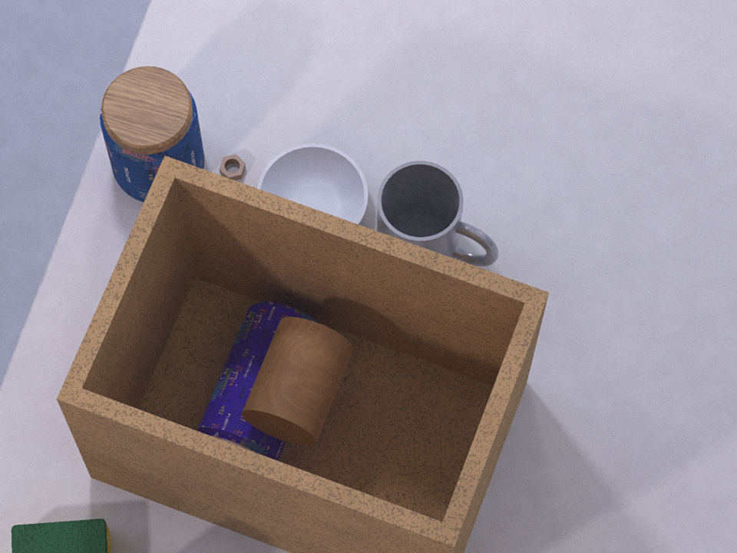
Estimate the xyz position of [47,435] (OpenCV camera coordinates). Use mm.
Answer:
(-259, 128, 1805)

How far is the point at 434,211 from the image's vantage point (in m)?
1.867

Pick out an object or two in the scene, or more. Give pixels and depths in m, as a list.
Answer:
- nut (232, 160): 1.881 m
- jar (148, 127): 1.769 m

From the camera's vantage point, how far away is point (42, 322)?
1838 mm

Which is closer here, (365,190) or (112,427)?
(112,427)

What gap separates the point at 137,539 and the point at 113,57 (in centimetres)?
115.4

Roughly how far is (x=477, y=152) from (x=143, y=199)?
0.930 ft

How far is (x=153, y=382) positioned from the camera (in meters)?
1.818

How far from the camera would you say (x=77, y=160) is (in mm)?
2767

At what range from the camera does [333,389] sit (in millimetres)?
1712

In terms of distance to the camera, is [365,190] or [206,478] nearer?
[206,478]

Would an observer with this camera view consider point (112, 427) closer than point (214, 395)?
Yes

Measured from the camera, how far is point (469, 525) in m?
1.690

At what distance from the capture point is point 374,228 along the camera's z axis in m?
1.867

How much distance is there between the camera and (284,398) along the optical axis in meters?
1.687

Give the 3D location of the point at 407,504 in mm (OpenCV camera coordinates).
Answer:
(31, 181, 1784)

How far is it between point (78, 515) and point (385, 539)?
299 millimetres

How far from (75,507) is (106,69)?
112.0 centimetres
